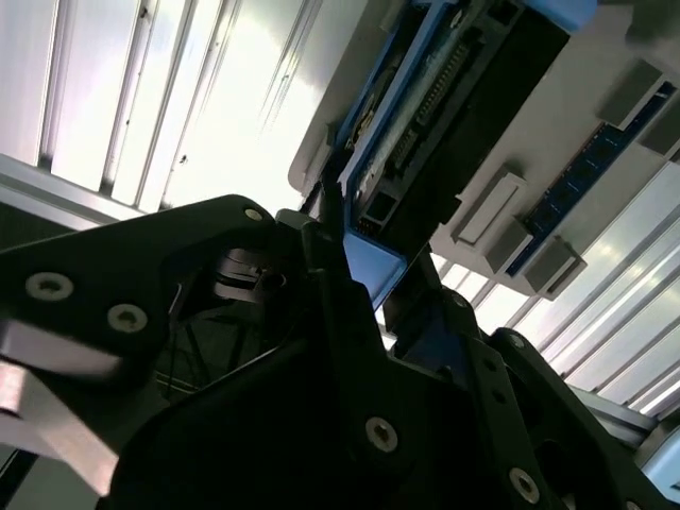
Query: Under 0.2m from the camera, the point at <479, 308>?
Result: no
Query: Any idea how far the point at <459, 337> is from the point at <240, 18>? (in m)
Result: About 0.214m.
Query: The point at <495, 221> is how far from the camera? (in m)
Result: Around 0.275m.
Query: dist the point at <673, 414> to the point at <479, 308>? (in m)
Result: roughly 0.234m
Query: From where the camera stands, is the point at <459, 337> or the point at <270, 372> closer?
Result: The point at <270, 372> is closest.
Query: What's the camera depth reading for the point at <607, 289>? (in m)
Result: 0.323m or so.
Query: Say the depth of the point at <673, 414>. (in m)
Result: That's 0.389m.
